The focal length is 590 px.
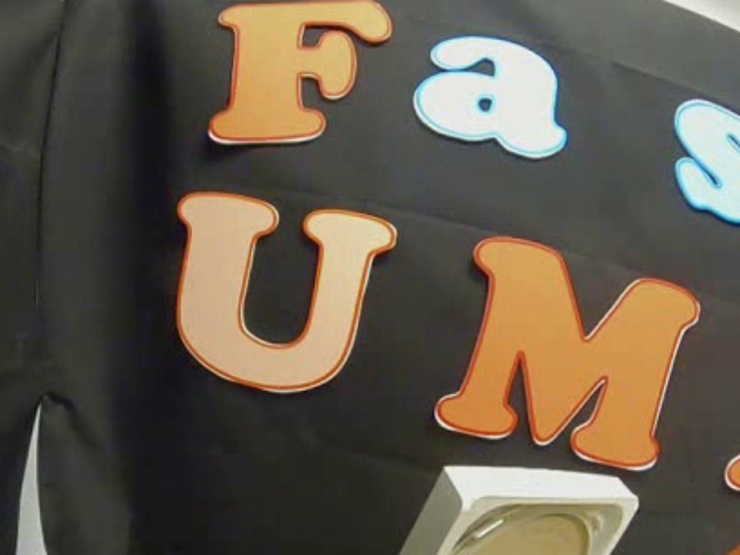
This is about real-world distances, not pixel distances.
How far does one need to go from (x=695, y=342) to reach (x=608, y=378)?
0.548ft

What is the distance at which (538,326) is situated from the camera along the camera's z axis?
784 millimetres

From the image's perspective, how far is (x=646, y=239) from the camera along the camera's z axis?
0.802m

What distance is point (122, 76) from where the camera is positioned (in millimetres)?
862

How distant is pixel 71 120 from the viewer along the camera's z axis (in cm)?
83.1

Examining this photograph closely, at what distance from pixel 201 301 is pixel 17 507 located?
0.516 metres

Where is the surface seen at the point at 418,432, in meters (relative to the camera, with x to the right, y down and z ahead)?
(0.074, 0.242, 0.782)

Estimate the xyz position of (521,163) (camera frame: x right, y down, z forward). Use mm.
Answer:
(227, -194, 820)

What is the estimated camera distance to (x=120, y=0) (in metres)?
0.877

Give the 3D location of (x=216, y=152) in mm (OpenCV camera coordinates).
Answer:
(-222, -222, 844)

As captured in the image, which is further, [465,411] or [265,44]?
[265,44]

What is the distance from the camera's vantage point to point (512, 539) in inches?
15.53

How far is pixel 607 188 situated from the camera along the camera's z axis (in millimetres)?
814

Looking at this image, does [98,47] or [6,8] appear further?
[98,47]

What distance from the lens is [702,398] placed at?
771 millimetres

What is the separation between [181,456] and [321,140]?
0.597 metres

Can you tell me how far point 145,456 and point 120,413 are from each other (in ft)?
0.316

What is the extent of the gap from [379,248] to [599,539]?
1.676ft

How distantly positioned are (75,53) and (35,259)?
424 millimetres

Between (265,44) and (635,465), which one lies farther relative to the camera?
(265,44)

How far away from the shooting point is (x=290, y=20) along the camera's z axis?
0.858m
